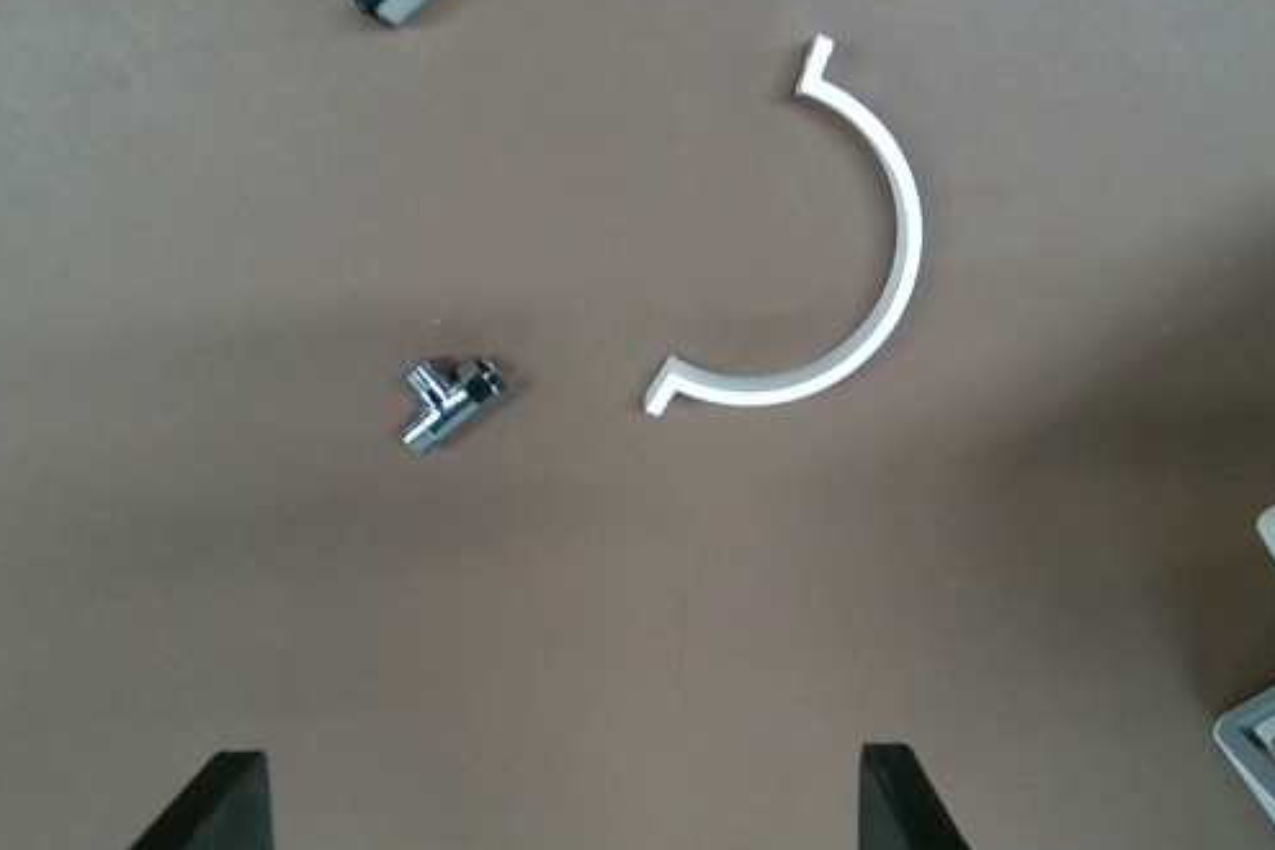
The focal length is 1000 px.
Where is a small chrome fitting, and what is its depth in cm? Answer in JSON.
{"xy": [449, 403], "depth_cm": 50.1}
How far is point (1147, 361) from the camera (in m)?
0.502
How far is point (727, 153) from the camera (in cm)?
48.2
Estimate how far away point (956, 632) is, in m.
0.545
